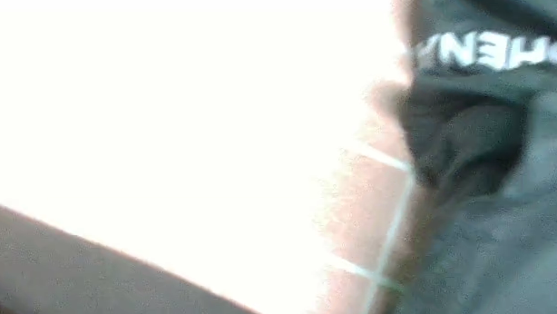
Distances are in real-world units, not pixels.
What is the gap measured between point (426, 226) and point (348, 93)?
0.171 ft

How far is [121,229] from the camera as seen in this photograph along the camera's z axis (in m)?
0.255

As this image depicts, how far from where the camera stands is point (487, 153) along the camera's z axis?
0.802 ft

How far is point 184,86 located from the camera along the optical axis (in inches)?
10.55

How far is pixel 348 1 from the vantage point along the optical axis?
28.5 centimetres

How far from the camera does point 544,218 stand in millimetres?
231

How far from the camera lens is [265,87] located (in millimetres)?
273

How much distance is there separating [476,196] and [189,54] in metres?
0.103

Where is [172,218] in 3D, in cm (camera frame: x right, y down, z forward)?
(-3.3, 1.9, 25.9)

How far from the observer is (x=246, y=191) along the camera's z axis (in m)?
0.265

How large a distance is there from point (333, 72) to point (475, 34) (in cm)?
4.9

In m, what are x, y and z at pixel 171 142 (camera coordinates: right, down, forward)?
(-0.034, -0.004, 0.264)

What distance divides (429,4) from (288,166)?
0.071m

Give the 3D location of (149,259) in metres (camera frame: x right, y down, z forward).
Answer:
(-0.040, 0.032, 0.255)

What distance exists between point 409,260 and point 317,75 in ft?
0.226

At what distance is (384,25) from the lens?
286 mm

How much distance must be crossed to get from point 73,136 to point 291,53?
0.249ft

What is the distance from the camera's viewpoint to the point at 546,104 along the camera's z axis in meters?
0.240
